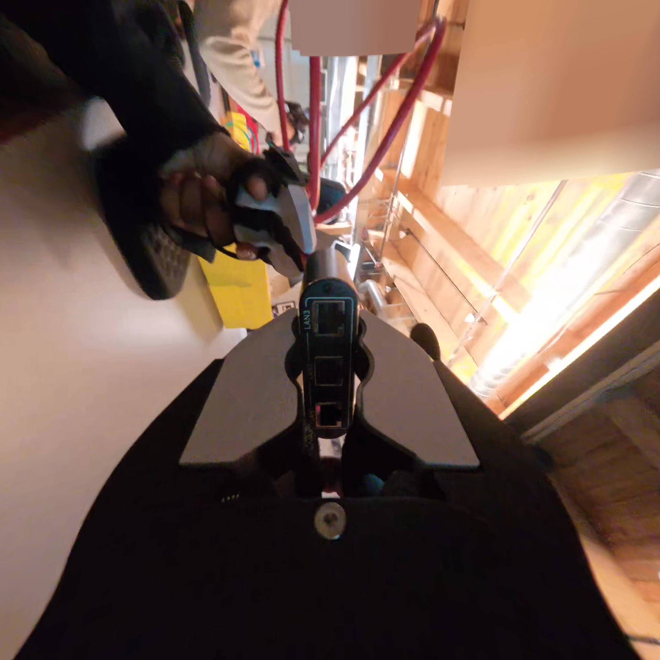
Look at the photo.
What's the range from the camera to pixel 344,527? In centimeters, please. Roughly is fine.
roughly 5 centimetres
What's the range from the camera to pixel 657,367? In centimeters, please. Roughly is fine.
roughly 199 centimetres
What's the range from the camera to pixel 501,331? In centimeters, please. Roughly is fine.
roughly 333 centimetres
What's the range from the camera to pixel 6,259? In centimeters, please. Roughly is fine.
roughly 12 centimetres
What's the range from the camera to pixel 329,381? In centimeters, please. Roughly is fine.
roughly 11 centimetres
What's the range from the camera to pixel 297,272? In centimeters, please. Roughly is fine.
roughly 20 centimetres
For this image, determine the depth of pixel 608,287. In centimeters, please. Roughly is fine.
roughly 207 centimetres
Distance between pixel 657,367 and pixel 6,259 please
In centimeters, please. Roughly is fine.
roughly 313 centimetres
